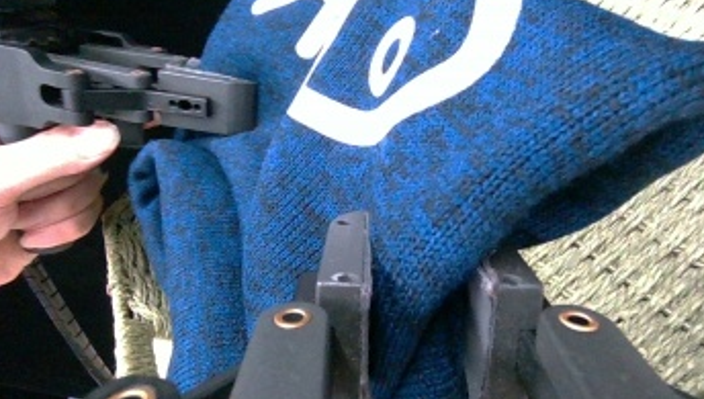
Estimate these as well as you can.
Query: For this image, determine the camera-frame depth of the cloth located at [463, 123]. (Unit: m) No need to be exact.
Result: The depth is 0.08 m.
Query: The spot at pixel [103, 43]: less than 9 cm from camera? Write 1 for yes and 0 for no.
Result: 0
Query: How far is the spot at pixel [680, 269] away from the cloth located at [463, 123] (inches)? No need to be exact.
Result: Approximately 7 in.
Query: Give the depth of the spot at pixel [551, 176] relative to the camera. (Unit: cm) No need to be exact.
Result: It's roughly 7 cm from the lens.
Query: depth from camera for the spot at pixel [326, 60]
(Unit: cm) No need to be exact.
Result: I'd estimate 14 cm.
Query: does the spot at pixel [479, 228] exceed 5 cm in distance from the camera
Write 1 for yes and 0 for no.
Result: 1
